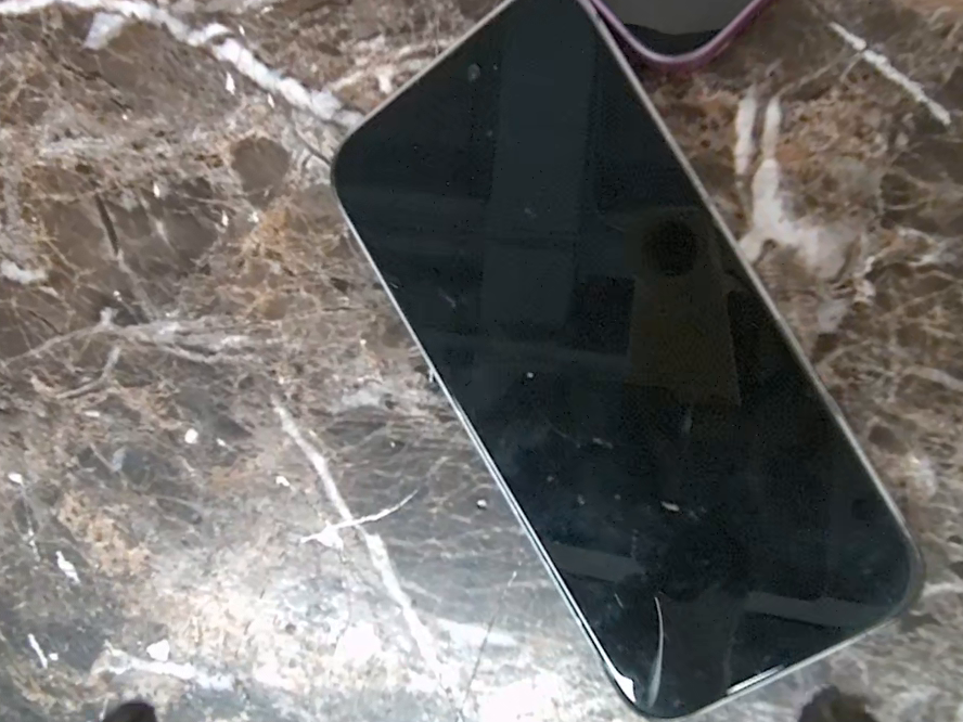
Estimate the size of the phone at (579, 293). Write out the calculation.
Actual span: about 14.5 cm
Edge pixels: (443, 56), (794, 666)
Span in pixels = sqrt((794 - 443)^2 + (666 - 56)^2) = 704 px
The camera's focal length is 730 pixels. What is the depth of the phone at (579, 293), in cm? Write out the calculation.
Depth = focal length * actual span / span in pixels = 730 * 14.5 / 704 = 15.0 cm
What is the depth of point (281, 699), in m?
0.19
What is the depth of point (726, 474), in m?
0.15
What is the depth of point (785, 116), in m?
0.15
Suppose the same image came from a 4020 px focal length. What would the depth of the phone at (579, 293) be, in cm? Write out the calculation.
Depth = focal length * actual span / span in pixels = 4020 * 14.5 / 704 = 82.8 cm
